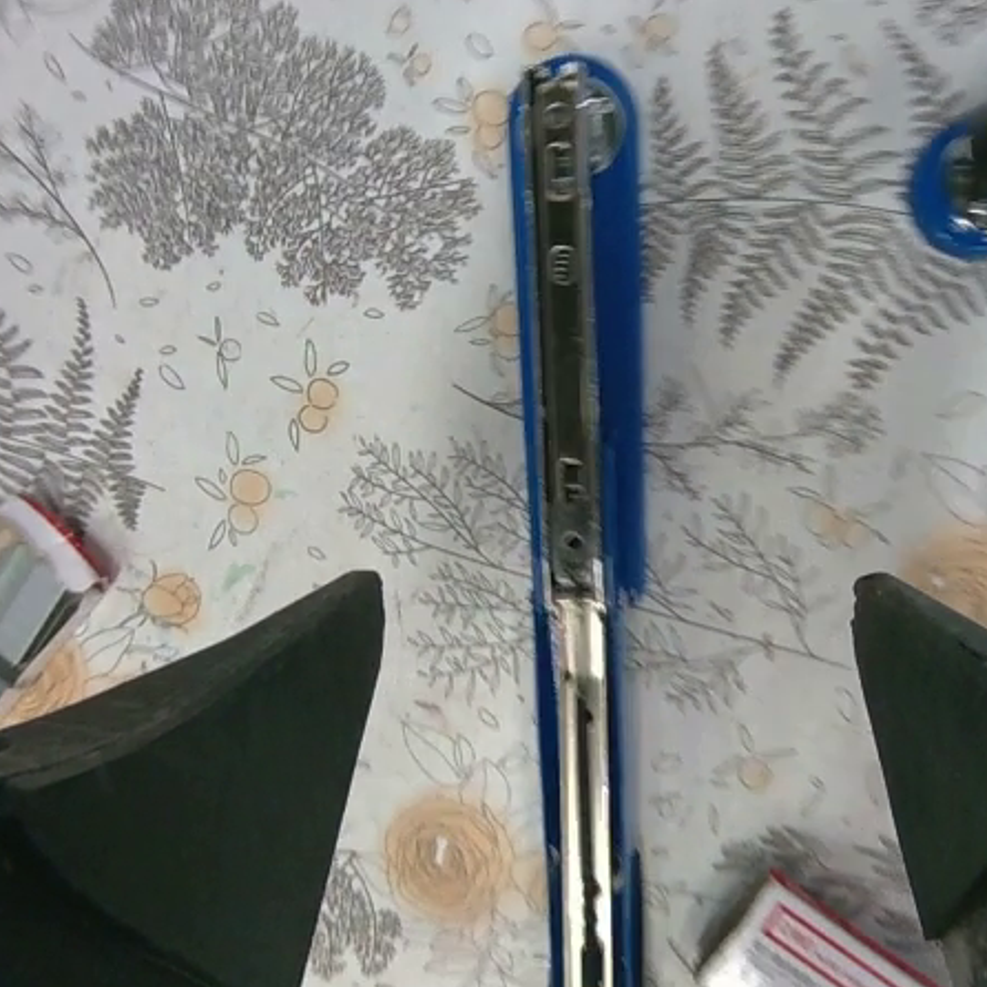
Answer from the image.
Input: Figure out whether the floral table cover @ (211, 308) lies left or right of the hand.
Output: In this image, the floral table cover @ (211, 308) sits on the gripper's left.
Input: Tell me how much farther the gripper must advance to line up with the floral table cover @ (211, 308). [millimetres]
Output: Depth-wise, along the approach, the floral table cover @ (211, 308) lies in front of the fingers by 125 millimetres.
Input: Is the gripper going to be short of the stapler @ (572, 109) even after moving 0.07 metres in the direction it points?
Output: yes
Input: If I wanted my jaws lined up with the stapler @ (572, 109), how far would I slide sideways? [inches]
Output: Relative to the jaws, the side-to-side position of the stapler @ (572, 109) is 0.5 inches to the left.
